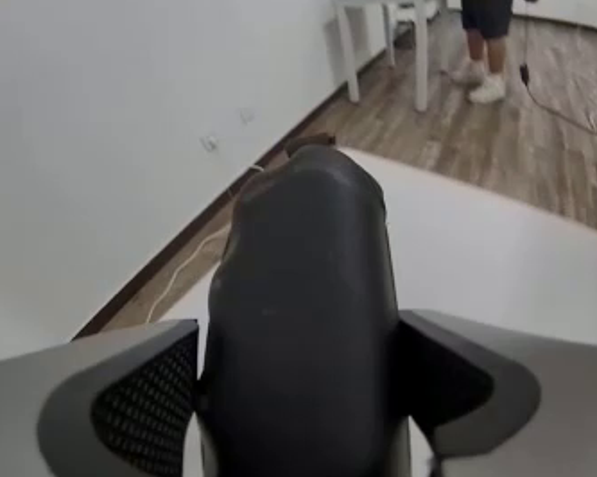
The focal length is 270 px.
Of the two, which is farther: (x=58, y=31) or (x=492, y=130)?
(x=492, y=130)

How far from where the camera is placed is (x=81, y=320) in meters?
0.92

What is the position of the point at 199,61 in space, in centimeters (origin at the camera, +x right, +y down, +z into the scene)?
(-38.1, -68.5, 86.9)

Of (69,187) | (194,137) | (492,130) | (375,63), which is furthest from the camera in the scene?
(375,63)

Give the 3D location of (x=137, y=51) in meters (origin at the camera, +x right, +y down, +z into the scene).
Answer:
(-0.541, -0.618, 0.677)

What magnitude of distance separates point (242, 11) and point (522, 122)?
157.1cm

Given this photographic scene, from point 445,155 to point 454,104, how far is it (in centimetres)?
49.0

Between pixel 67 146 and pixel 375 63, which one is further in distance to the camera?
pixel 375 63

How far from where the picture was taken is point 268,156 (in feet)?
4.47

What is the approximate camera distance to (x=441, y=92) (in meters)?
1.48

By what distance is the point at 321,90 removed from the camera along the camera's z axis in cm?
147.8

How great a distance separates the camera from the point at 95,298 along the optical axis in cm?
93.9

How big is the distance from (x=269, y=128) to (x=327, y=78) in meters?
0.56

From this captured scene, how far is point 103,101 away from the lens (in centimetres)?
67.4

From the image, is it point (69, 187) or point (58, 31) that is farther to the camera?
point (69, 187)

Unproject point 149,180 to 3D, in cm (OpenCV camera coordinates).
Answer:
(-57.5, -21.4, 93.5)

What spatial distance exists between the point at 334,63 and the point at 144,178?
1323mm

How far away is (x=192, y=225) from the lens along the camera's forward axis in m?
1.17

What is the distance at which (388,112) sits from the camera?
1.46m

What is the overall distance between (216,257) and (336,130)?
3.144 ft

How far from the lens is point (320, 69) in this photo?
1.39 metres

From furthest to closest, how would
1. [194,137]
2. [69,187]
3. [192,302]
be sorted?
[194,137] > [69,187] > [192,302]

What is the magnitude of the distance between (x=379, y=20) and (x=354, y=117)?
3.524 ft
